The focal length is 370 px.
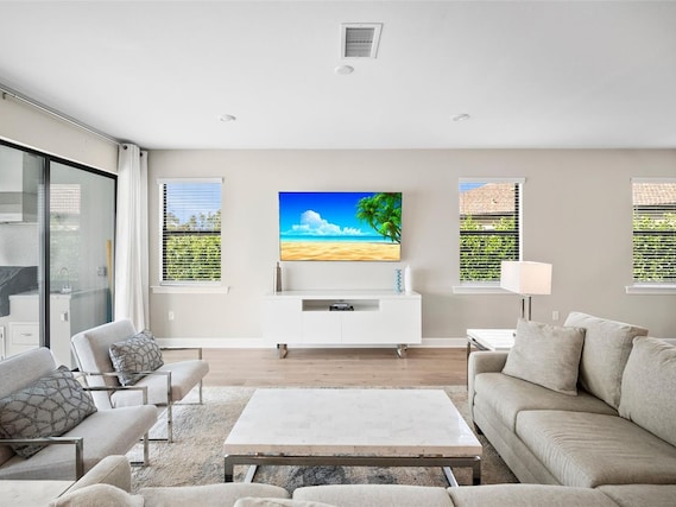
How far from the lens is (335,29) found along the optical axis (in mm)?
2156

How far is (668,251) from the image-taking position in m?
4.84

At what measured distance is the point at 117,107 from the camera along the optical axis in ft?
10.9

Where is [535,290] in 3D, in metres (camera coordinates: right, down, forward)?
(1.62, 0.30, 3.06)

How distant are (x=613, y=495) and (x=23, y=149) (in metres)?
4.44

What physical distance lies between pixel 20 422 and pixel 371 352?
3.46 metres

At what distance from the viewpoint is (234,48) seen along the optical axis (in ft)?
7.70

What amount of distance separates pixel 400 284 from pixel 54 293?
145 inches

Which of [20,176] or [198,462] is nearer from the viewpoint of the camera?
[198,462]

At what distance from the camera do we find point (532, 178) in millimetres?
4775

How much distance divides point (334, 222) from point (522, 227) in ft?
7.95

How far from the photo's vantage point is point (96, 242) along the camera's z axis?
4165 millimetres

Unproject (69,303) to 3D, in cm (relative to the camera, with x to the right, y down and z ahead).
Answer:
(-270, 50, 370)

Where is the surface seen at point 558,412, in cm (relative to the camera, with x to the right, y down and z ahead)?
(115, 83, 194)

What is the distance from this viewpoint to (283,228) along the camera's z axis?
15.4 ft

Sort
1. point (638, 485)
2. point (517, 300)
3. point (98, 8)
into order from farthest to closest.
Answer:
point (517, 300) > point (98, 8) > point (638, 485)

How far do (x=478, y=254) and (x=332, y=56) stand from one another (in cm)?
331

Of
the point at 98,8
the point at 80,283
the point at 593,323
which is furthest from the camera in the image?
the point at 80,283

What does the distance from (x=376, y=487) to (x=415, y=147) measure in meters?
4.07

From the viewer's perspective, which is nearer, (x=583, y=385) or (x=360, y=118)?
(x=583, y=385)

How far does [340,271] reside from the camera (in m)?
4.75

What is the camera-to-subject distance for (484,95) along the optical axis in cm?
308

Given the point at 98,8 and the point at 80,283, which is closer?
the point at 98,8
